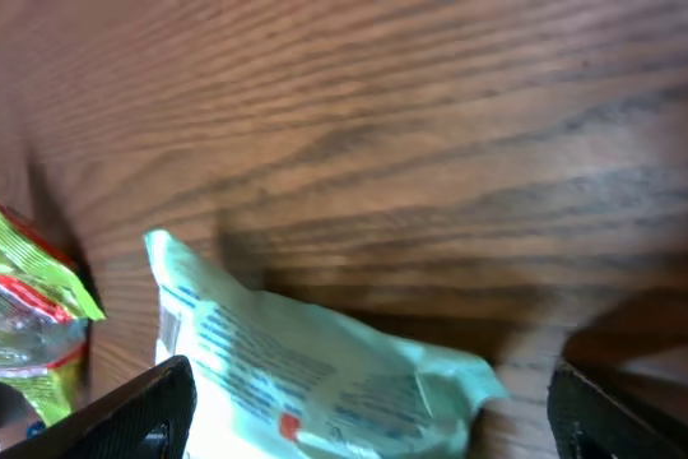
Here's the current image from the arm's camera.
After swapping the positions of the green packet at pixel (32, 307) and the teal packet at pixel (320, 389) in an editor, which side of the teal packet at pixel (320, 389) is the green packet at pixel (32, 307) on, right or left?
A) left
B) right
Answer: B) right
In a camera coordinate system whose z axis points into the scene, would the teal packet at pixel (320, 389) sit at a higher z than the green packet at pixel (32, 307)?
A) yes
B) no
Answer: B) no
Using a depth slice that isolates whichever of the green packet at pixel (32, 307) and the teal packet at pixel (320, 389) is nearer, would the slice contain the teal packet at pixel (320, 389)?
A) yes
B) no
Answer: A) yes
If a strip of tape covers one side edge of the picture far enough to hide the green packet at pixel (32, 307) but not the teal packet at pixel (320, 389), which edge is it on: right or left?
A) left
B) right
Answer: A) left
